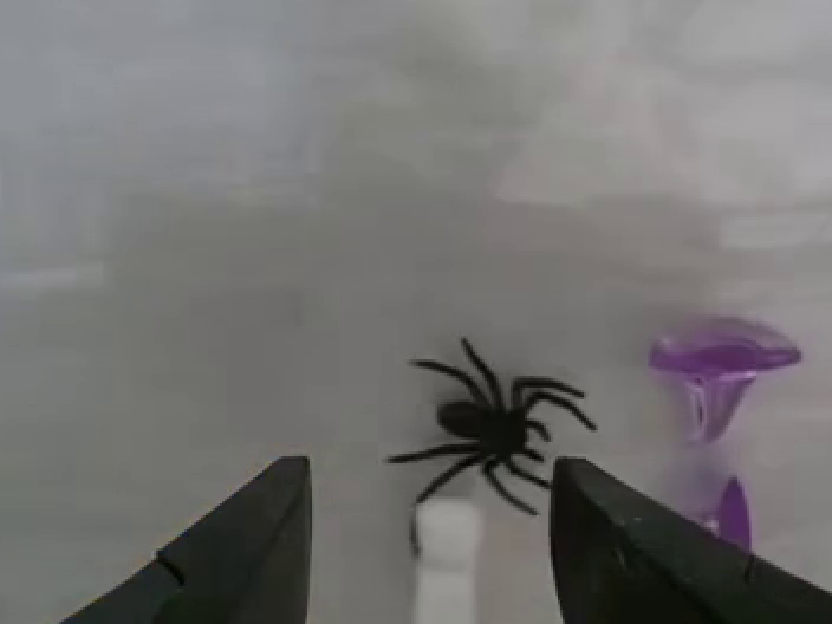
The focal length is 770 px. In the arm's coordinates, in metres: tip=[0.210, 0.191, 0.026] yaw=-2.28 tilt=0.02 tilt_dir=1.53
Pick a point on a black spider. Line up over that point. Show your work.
Black spider: at (490, 426)
Spot straight below the gripper: (434, 414)
Gap right in the image ≈ 0.010 m
Gap up in the image ≈ -0.002 m
Image right, in the arm's axes = (cos(yaw), sin(yaw)) = (cos(-2.28), sin(-2.28)) = (-0.651, -0.759)
Image up, in the arm's axes = (-sin(yaw), cos(yaw)) = (0.759, -0.651)
Move = gap right × image right + gap up × image up = 0.010 × (-0.651, -0.759) + (-0.002) × (0.759, -0.651) = (-0.008, -0.006) m
New position = tip + move = (0.210, 0.191) + (-0.008, -0.006) = (0.202, 0.185) m
Length of the move = √((-0.008)² + (-0.006)²) = 0.010 m
Lined up before the move (within 0.02 m)? 0.010 < 0.02, so yes
